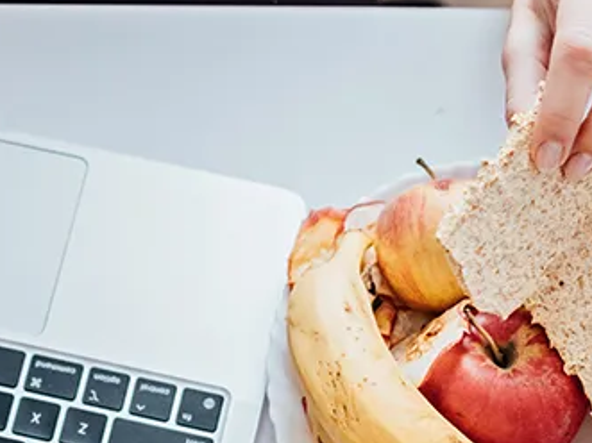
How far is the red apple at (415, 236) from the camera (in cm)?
63.0
